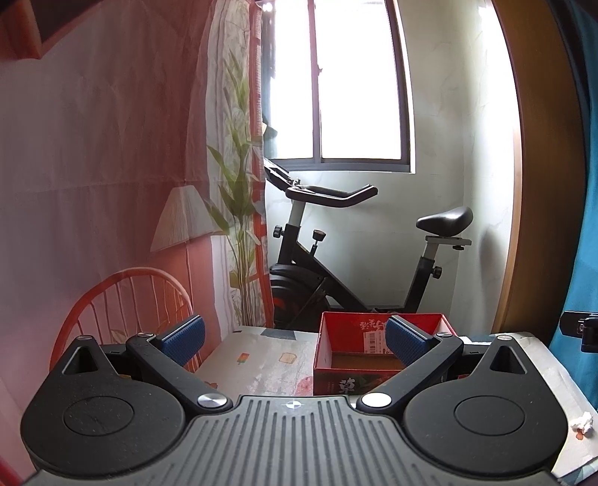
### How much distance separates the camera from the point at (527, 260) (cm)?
65.2 cm.

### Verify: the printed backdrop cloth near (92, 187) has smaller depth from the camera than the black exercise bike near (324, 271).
Yes.

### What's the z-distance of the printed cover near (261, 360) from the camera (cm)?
66.9 cm.

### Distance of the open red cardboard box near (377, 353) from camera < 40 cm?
No.

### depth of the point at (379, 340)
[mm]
646 mm.

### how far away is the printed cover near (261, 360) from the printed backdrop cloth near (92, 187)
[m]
0.550 m.

